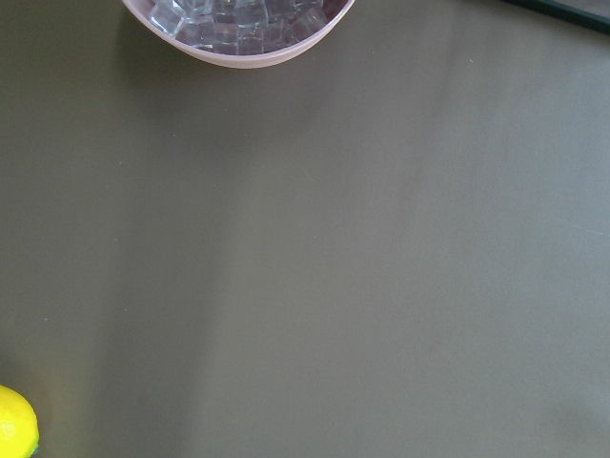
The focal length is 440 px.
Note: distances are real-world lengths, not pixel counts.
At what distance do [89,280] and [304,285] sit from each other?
195 mm

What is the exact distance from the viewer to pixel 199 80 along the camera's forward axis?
39.9 centimetres

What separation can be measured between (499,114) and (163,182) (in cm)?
31.7

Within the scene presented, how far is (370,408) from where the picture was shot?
1.349 feet

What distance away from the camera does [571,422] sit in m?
0.420

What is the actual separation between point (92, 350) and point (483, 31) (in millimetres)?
464

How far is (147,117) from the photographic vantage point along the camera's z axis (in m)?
0.398

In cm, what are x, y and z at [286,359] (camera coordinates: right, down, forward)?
(-1.8, 12.2, 40.7)

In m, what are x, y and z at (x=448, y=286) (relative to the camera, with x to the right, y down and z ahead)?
(0.133, 0.055, 0.412)

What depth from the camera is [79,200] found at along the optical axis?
0.397 m

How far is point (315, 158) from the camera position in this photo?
40.5 cm

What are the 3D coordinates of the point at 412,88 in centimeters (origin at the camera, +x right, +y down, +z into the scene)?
(9.8, -12.9, 40.7)

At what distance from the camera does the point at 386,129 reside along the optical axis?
40.7 cm

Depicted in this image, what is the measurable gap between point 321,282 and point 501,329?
0.176 meters

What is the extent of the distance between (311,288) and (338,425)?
0.130 meters

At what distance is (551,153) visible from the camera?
41.4 centimetres

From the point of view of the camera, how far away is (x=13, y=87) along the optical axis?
1.285 feet

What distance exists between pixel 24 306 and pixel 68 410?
0.103 m
